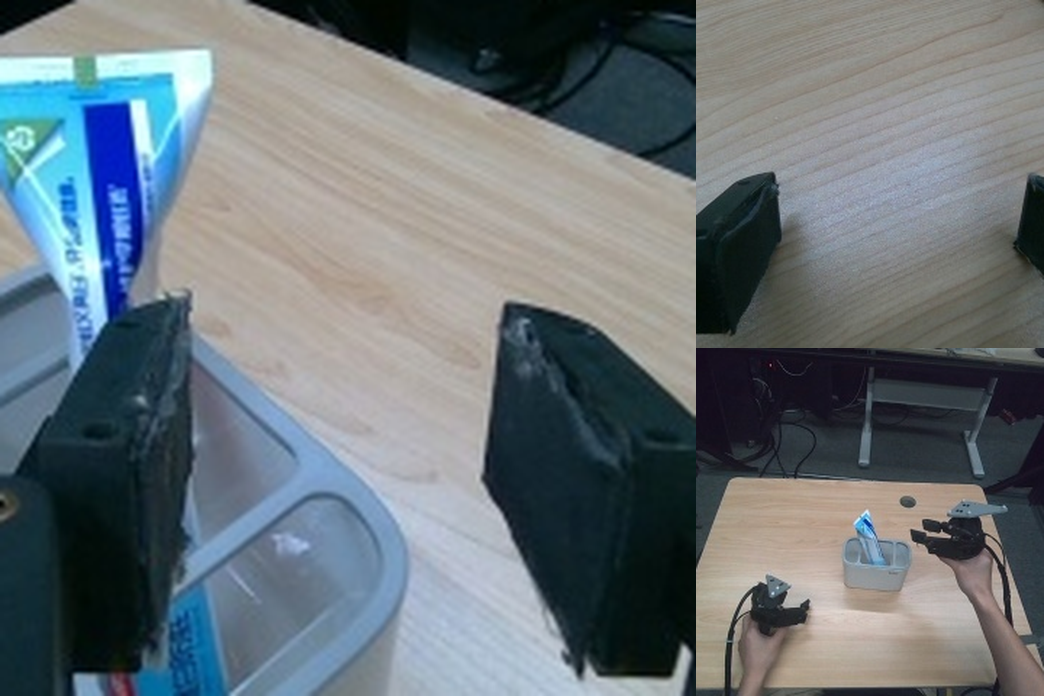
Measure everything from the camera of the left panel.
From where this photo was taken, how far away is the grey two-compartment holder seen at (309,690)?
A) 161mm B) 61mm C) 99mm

A)

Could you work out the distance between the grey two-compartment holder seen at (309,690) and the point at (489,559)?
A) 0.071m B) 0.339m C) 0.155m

C)

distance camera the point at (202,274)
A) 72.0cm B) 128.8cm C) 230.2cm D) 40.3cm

D)

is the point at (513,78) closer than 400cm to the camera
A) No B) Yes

B)

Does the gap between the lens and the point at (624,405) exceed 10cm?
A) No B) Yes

A)

